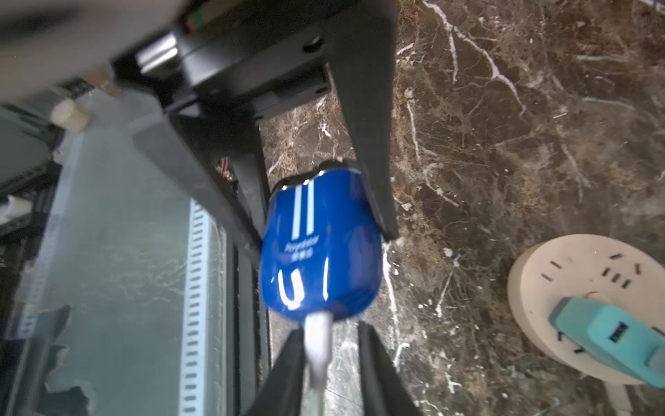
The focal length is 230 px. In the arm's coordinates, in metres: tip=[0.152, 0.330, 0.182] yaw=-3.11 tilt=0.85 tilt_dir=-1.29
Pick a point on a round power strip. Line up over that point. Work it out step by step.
Round power strip: pixel (578, 265)
Where the gripper would land: (333, 339)
Offset right in the image ~ 0.171 m
Offset up in the image ~ 0.041 m
Image right, in the arm's axes = (cos(yaw), sin(yaw)) = (cos(-3.11), sin(-3.11)) = (-1.000, -0.032)
Image up, in the arm's axes = (-sin(yaw), cos(yaw)) = (0.032, -1.000)
Move = offset right * image right + offset up * image up = 0.171 * (-1.000, -0.032) + 0.041 * (0.032, -1.000) = (-0.170, -0.046) m
Target = tip + move = (0.152, 0.330) + (-0.170, -0.046) = (-0.018, 0.284) m
Distance to move = sqrt((-0.170)**2 + (-0.046)**2) = 0.176 m
Lined up before the move (within 0.02 m)? 0.176 >= 0.02, so no
